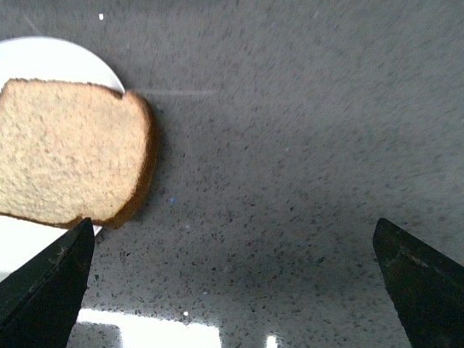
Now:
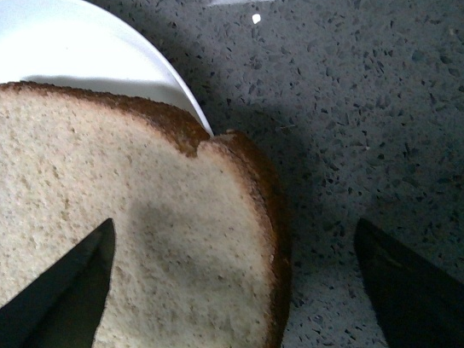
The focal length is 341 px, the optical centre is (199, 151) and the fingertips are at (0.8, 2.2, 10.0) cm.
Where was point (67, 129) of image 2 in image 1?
[55, 97]
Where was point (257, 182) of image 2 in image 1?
[145, 105]
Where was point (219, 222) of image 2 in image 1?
[128, 123]
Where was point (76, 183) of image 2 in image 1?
[54, 122]
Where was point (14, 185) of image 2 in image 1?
[9, 129]
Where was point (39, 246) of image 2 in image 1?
[19, 158]
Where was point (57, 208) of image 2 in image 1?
[38, 136]
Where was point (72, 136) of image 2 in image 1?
[57, 100]
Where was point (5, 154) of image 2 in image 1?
[6, 113]
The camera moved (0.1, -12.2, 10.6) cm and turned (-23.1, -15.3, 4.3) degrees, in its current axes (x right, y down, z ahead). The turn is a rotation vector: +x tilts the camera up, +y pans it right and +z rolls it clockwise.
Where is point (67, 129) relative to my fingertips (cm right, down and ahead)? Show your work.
Match in image 1: (55, 97)
Lens distortion: small
With the camera's turn undone = (55, 97) rotated by (23.1, 15.3, -4.3) degrees = (132, -43)
Shift in y = -43 − 129 = -172 px
Pixels from centre = -43 − 151 = -194 px
Depth = (focal length × move down − pixels from centre × move ahead) ÷ shift = (341 × (-12.2) − (-194) × 10.6) ÷ (-172) = (-4160.2 − (-2056.4)) ÷ (-172) = -2103.8 ÷ (-172) = 12.2 cm
Right of the camera = (x − centre x) × depth ÷ focal length = (67 − 199) × 12.2 ÷ 341 = -4.7 cm
Down from the camera = (y − centre y) × depth ÷ focal length = (129 − 151) × 12.2 ÷ 341 = -0.8 cm
From the fingertips = (right, down, depth) − fingertips = (-4.7, -0.8, 12.2) − (0.8, 2.2, 10.0) = (-5.5, -3.0, 2.2) cm
Between the fingers? no
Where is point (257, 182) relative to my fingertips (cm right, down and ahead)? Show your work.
Match in image 1: (145, 105)
Lens distortion: small
With the camera's turn undone = (145, 105) rotated by (23.1, 15.3, -4.3) degrees = (227, -50)
Shift in y = -50 − 182 = -232 px
Pixels from centre = -50 − 151 = -201 px
Depth = (focal length × move down − pixels from centre × move ahead) ÷ shift = (341 × (-12.2) − (-201) × 10.6) ÷ (-232) = (-4160.2 − (-2130.6)) ÷ (-232) = -2029.6 ÷ (-232) = 8.7 cm
Right of the camera = (x − centre x) × depth ÷ focal length = (257 − 199) × 8.7 ÷ 341 = 1.5 cm
Down from the camera = (y − centre y) × depth ÷ focal length = (182 − 151) × 8.7 ÷ 341 = 0.8 cm
From the fingertips = (right, down, depth) − fingertips = (1.5, 0.8, 8.7) − (0.8, 2.2, 10.0) = (0.7, -1.4, -1.3) cm
Between the fingers? no
